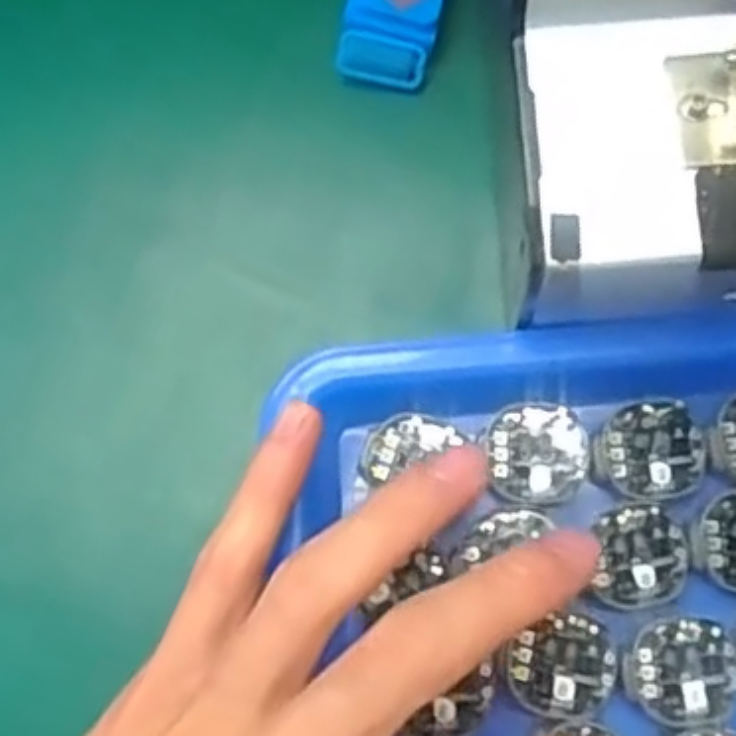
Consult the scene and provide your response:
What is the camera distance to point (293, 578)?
8.92 inches

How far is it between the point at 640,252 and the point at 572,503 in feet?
0.269

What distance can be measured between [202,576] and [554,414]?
9.4 centimetres

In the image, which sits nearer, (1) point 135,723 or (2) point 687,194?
(2) point 687,194

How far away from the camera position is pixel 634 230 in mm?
217

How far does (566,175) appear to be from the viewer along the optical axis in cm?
22.0

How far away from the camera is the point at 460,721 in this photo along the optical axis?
0.878 ft

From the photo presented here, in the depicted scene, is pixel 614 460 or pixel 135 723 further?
pixel 614 460

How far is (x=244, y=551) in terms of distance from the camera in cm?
24.9

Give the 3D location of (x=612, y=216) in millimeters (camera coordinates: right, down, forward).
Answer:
(49, -31, 218)

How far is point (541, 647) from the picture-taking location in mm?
270

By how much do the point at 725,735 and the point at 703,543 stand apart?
44mm

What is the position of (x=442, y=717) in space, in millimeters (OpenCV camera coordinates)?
(18, 82, 268)

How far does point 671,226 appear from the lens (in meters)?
0.216

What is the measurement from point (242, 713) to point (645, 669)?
0.100m

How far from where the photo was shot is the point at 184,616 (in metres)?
0.250

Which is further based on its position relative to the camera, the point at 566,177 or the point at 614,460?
the point at 614,460

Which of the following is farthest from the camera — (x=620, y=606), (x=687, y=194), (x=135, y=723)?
(x=620, y=606)

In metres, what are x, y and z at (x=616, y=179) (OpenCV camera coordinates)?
(0.051, -0.038, 0.220)

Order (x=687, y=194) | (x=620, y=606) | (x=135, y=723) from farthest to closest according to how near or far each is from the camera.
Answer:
(x=620, y=606) > (x=135, y=723) > (x=687, y=194)

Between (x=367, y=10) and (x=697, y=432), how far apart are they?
0.145 m

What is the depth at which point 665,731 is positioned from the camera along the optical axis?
0.866 feet
